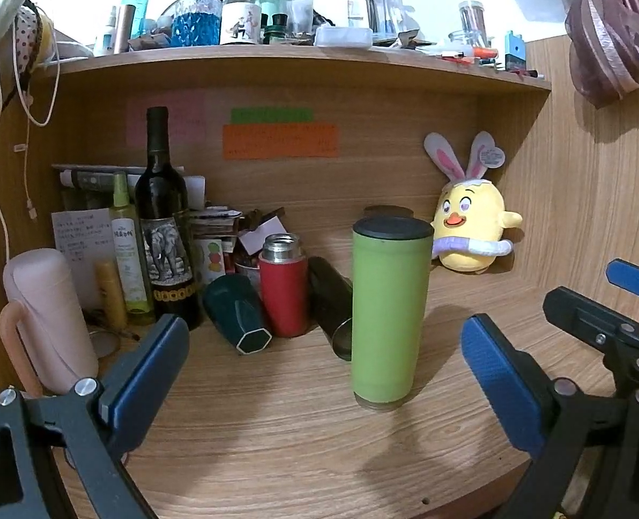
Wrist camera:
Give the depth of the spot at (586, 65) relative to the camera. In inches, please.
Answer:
That's 10.4 in.
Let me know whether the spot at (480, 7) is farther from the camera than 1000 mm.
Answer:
No.
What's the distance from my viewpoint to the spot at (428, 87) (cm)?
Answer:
The spot at (428, 87) sits about 51.6 cm away.
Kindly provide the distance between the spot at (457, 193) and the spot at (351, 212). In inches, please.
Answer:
About 8.2 in.
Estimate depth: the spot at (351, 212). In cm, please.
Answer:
Close to 63.5 cm.
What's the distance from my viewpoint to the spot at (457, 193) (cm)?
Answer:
That's 57.1 cm.
